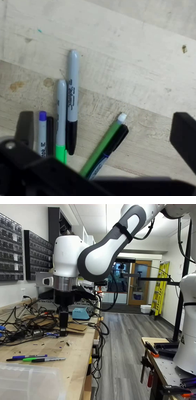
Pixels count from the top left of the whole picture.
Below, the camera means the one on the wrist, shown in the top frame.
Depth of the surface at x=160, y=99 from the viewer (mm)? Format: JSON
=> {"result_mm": 317}
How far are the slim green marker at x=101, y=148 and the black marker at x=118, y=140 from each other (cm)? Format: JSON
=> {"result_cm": 2.5}
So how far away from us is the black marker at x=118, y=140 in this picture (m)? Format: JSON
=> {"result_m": 0.328}
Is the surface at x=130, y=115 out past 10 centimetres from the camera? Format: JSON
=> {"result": true}
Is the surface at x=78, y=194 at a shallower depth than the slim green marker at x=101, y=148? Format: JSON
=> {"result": true}
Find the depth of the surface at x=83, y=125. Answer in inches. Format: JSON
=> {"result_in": 12.8}
